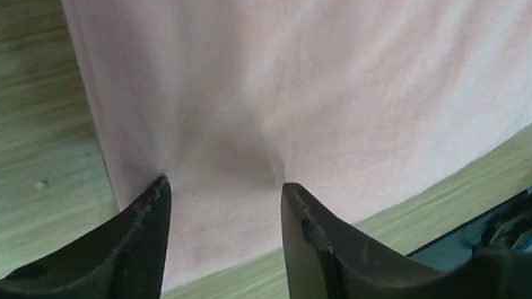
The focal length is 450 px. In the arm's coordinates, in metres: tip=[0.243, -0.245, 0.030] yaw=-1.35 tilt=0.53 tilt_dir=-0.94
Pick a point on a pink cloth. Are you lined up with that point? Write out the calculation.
Pink cloth: pixel (343, 27)
Going straight down, the gripper lands at: (222, 181)
Error right in the picture: about 0.037 m
Error up in the picture: about 0.051 m
Picture right, in the arm's axes = (cos(yaw), sin(yaw)) = (cos(-1.35), sin(-1.35)) = (0.219, -0.976)
Picture up, in the arm's axes = (-sin(yaw), cos(yaw)) = (0.976, 0.219)
Move = error right * picture right + error up * picture up = 0.037 * (0.219, -0.976) + 0.051 * (0.976, 0.219) = (0.058, -0.025) m
Goal = tip + move = (0.243, -0.245) + (0.058, -0.025) = (0.301, -0.270) m
Distance to move = sqrt(0.058^2 + (-0.025)^2) = 0.063 m
Lined up (within 0.02 m)? 0.063 >= 0.02, so no
